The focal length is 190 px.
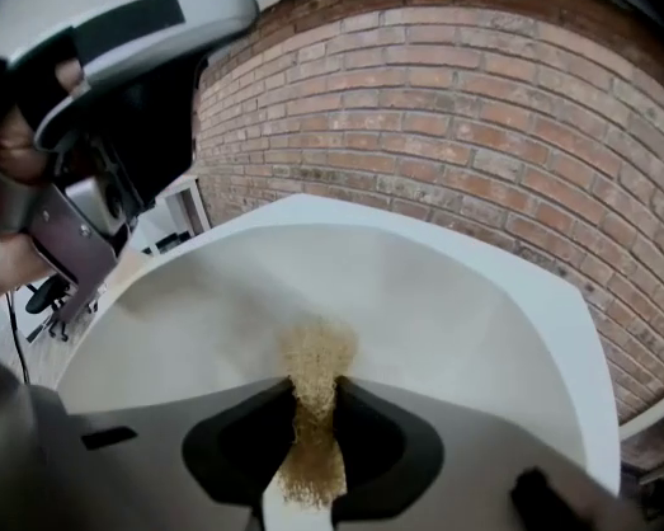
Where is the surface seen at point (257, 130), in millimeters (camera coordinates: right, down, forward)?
(-329, -628, 750)

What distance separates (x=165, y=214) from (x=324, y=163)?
2.44 metres

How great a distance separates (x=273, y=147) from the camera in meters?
0.75

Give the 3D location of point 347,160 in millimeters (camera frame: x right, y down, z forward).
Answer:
(54, -347, 601)

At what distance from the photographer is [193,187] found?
4.425 feet

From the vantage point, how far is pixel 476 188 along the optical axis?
0.42m

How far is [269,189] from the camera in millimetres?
898

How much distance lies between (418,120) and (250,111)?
72.8 cm

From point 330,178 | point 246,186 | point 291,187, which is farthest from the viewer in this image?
point 246,186

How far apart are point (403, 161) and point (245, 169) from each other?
2.695 feet

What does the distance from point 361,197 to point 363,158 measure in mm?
129

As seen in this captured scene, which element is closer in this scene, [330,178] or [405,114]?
[405,114]

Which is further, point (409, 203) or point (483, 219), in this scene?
point (409, 203)

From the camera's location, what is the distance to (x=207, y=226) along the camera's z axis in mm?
1622

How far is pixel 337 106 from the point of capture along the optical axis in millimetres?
517

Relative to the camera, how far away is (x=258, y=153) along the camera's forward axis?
2.680 feet

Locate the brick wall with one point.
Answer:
(479,111)

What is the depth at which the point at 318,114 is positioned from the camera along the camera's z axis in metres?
0.57
